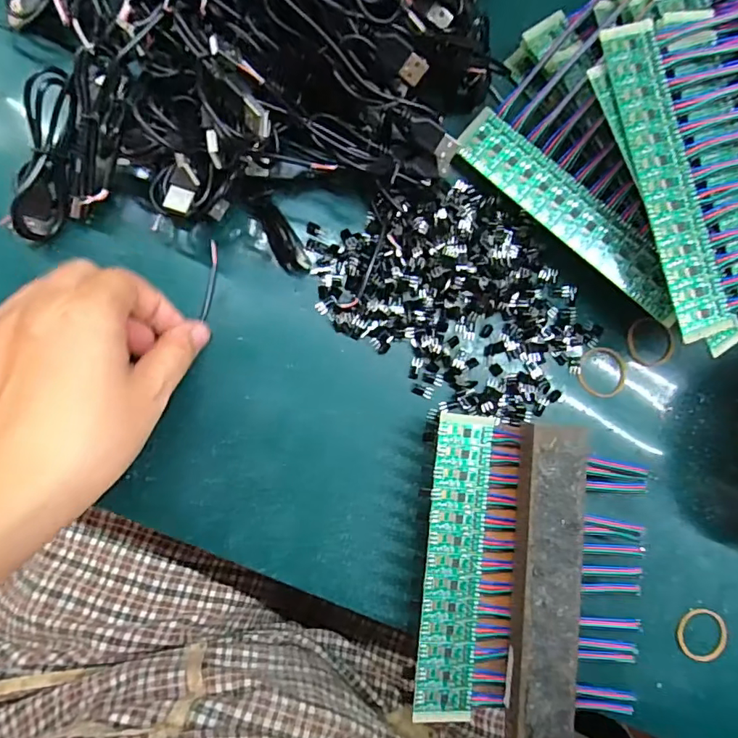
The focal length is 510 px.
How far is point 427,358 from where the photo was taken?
0.993 feet

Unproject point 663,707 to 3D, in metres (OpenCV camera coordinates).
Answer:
(0.179, 0.205, 0.292)

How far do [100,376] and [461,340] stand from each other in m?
0.191

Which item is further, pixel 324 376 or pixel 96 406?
pixel 324 376

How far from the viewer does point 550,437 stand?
271 millimetres

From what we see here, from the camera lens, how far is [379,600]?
0.936 ft

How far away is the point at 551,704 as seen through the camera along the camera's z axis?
254mm

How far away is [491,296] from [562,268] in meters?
0.052

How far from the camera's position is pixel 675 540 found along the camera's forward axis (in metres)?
0.311

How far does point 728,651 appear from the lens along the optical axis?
0.304 metres

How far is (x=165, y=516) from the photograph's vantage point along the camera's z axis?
277 millimetres

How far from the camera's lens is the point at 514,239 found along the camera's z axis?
31.5cm

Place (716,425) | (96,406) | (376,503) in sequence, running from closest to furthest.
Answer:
(96,406)
(376,503)
(716,425)

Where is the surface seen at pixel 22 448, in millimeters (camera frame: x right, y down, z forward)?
(-131, 30, 196)

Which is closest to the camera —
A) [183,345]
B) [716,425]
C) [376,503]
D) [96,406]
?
[96,406]

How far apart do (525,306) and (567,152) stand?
92 mm

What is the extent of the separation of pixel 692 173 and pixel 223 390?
0.917ft

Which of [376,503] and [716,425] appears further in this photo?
[716,425]

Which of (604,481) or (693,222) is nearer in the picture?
(693,222)

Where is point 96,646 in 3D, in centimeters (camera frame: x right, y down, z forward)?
(-17.7, 18.0, 32.9)

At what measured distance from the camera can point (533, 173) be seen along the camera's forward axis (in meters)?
0.306

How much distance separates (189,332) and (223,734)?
0.219m

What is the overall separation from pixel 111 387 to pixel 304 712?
222mm
